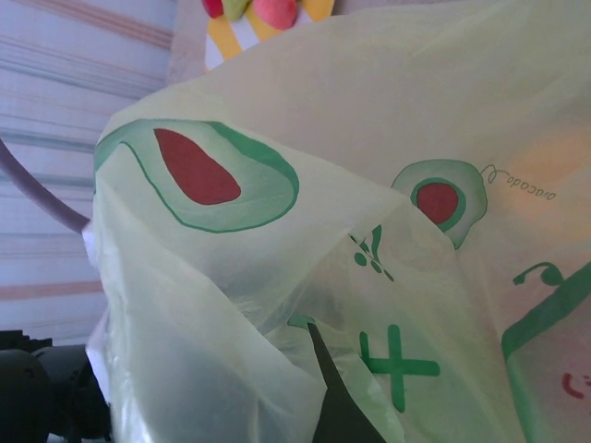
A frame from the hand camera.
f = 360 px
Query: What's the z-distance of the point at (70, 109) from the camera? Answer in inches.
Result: About 25.0 inches
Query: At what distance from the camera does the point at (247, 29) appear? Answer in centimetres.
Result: About 43.2 centimetres
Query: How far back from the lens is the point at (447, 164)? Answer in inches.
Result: About 9.2 inches
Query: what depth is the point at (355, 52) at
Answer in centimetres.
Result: About 25.8 centimetres
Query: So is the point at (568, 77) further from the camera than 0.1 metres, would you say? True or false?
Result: True
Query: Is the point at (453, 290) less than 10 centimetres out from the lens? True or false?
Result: False
